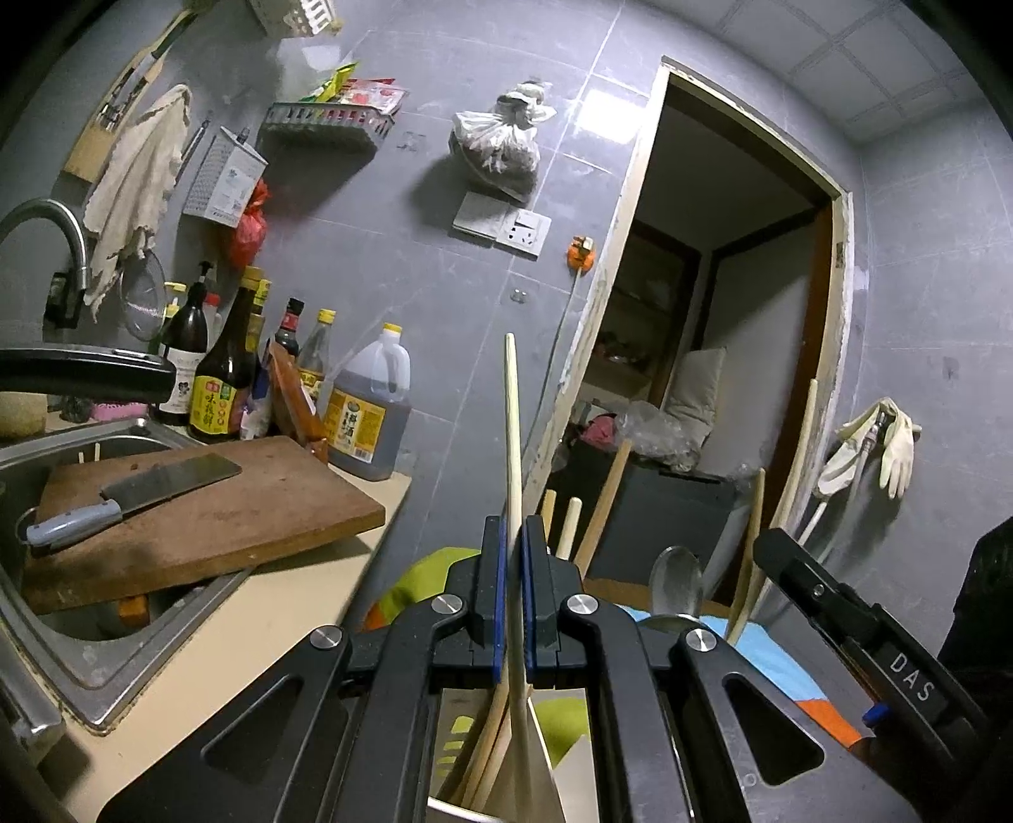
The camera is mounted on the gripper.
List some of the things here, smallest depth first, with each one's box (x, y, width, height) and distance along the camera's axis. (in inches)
dark glass bottle: [151, 281, 57, 145], 17.0 in
dark glass bottle: [189, 267, 71, 176], 17.6 in
clear plastic jug: [321, 324, 91, 157], 23.1 in
dark glass bottle: [274, 298, 31, 59], 23.6 in

